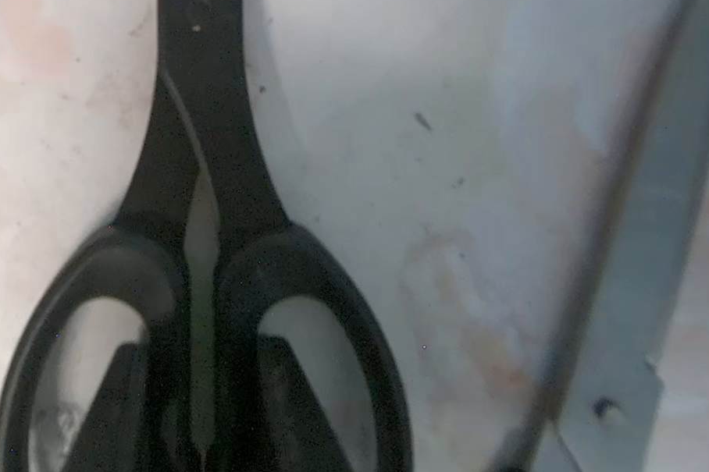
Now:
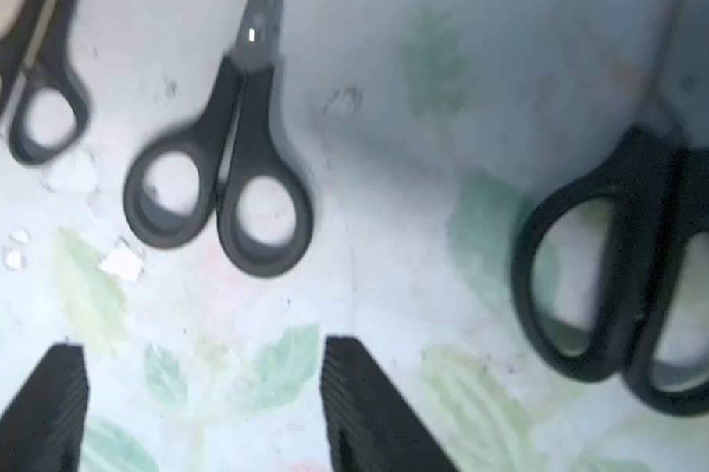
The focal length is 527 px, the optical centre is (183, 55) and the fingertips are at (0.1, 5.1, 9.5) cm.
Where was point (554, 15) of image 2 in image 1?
[402, 280]
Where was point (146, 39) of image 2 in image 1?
out of view
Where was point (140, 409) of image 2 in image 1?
out of view
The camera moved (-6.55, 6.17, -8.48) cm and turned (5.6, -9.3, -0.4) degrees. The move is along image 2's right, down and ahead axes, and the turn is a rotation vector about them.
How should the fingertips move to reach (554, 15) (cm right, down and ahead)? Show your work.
Match in image 1: (402, 280)
Lens distortion: small
With the camera's turn undone = (402, 280) rotated by (-5.6, 9.3, 0.4) degrees = (524, 370)
Disparity in y = 370 - 15 = 355 px
Pixels from centre = 370 - 55 = 315 px
Depth = (focal length × move down - pixels from centre × move ahead) / disparity = (527 × 6.17 - 315 × (-8.48)) / 355 = (3251.59 - (-2671.2)) / 355 = 5922.79 / 355 = 16.7 cm
Right of the camera = (x - centre x) × depth / focal length = (554 - 183) × 16.7 / 527 = 11.8 cm
Down from the camera = (y - centre y) × depth / focal length = (15 - 55) × 16.7 / 527 = -1.3 cm
Offset = (right, down, depth) - fingertips = (11.8, -1.3, 16.7) - (0.1, 5.1, 9.5) = (11.7, -6.4, 7.2) cm
Between the fingers? no
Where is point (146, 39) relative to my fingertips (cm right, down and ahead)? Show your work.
Match in image 1: out of view, so can't triangulate
Estimated depth ≈ 19.5 cm
Right of the camera = (x - centre x) × depth / focal length = (146 - 183) × 19.5 / 527 = -1.4 cm
Down from the camera = (y - centre y) × depth / focal length = (39 - 55) × 19.5 / 527 = -0.6 cm
Offset = (right, down, depth) - fingertips = (-1.4, -0.6, 19.5) - (0.1, 5.1, 9.5) = (-1.5, -5.7, 10.0) cm
Between the fingers? no
